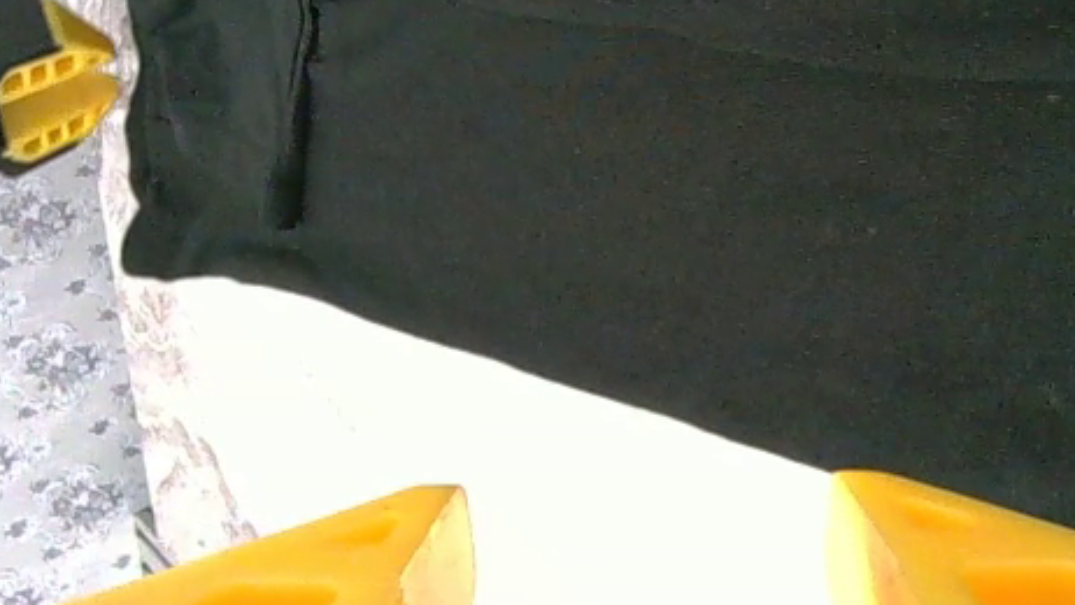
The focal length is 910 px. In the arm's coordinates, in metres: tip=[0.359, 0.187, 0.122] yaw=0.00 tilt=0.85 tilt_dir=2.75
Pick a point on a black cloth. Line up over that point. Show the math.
Black cloth: at (813, 40)
Going straight down, the gripper lands at: (1065, 304)
Error right in the image ≈ -0.054 m
Error up in the image ≈ 0.049 m
Image right, in the arm's axes = (cos(yaw), sin(yaw)) = (cos(0.00), sin(0.00)) = (1.000, 0.000)
Image up, in the arm's axes = (-sin(yaw), cos(yaw)) = (0.000, 1.000)
Move = error right × image right + error up × image up = -0.054 × (1.000, 0.000) + 0.049 × (0.000, 1.000) = (-0.054, 0.049) m
Goal = tip + move = (0.359, 0.187) + (-0.054, 0.049) = (0.305, 0.236) m
Distance to move = √((-0.054)² + 0.049²) = 0.073 m
Lined up before the move (within 0.02 m)? 0.073 ≥ 0.02, so no
